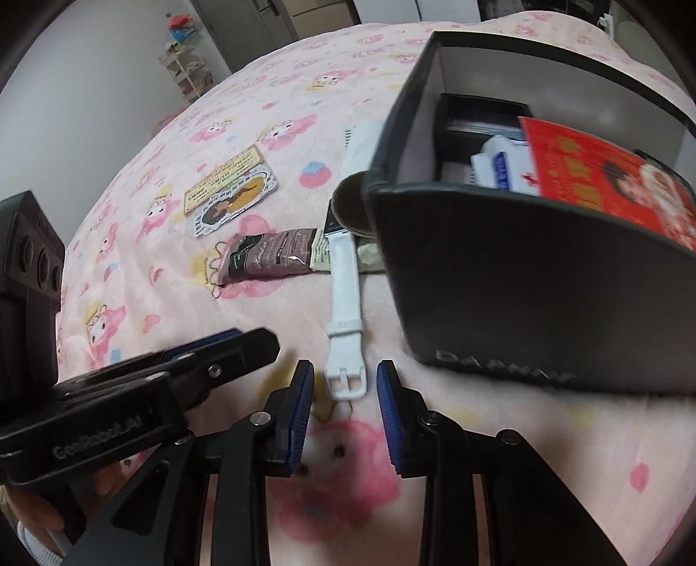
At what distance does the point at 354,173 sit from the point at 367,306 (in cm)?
7.0

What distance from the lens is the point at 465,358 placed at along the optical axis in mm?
107

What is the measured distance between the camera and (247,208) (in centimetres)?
21.8

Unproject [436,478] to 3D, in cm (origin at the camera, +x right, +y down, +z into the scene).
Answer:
(2.3, 4.6, 5.4)

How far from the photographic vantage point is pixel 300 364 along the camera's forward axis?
114 millimetres

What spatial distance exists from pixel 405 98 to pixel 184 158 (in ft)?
1.444

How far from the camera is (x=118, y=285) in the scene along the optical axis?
237 millimetres

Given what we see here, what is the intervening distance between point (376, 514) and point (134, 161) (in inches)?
39.02

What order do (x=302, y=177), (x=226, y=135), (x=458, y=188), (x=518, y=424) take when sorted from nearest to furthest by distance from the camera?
(x=458, y=188), (x=518, y=424), (x=302, y=177), (x=226, y=135)

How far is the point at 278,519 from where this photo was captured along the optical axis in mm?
99

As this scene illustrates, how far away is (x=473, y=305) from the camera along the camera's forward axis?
2.58 inches

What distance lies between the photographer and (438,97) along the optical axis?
0.138m

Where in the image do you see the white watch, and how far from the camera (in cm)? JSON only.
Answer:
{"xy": [344, 279], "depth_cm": 14.8}

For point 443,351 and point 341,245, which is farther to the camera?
point 341,245

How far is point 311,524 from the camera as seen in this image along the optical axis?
0.311 ft

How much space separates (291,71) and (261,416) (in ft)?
2.423

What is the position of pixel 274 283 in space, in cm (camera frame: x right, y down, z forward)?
(-4.5, -0.9, 16.8)

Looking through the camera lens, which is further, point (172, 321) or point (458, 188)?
point (172, 321)

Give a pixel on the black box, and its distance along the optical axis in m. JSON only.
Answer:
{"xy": [521, 283], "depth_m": 0.049}
